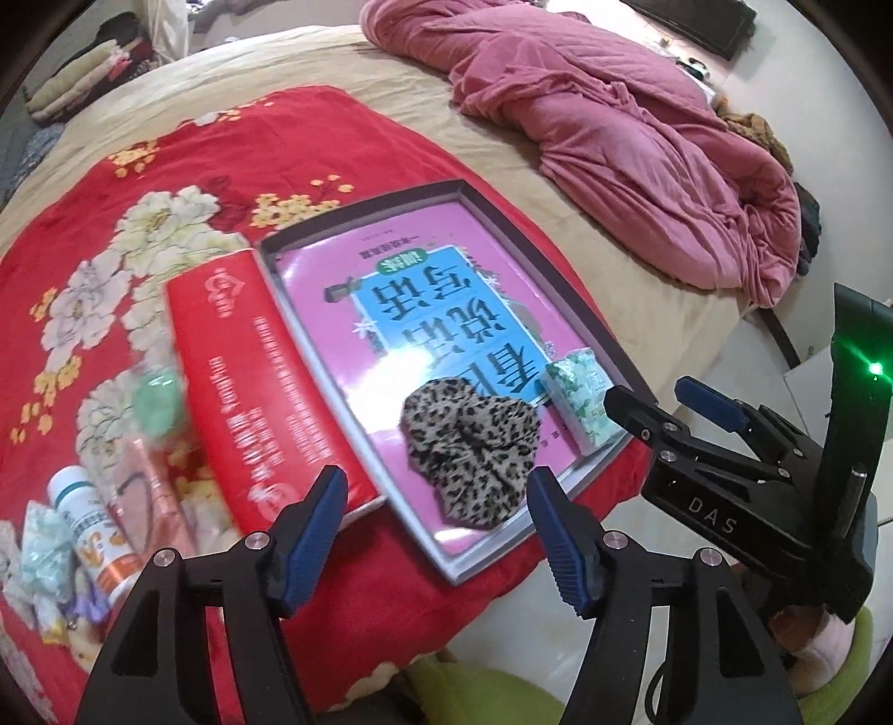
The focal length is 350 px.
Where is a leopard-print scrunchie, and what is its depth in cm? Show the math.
Location: (473, 444)
Edges: (443, 505), (483, 396)
Apparent size = √((483 - 443)² + (505 - 396)²) = 116 px
True size ≈ 7.8 cm
Depth = focal length × true size / apparent size = 350 × 7.8 / 116 = 23.5 cm
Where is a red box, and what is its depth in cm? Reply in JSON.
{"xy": [265, 424], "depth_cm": 14.5}
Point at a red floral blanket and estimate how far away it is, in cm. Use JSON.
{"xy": [184, 197], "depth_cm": 28.8}
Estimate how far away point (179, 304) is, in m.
0.154
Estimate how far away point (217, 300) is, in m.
0.163
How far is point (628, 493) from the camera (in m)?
0.281
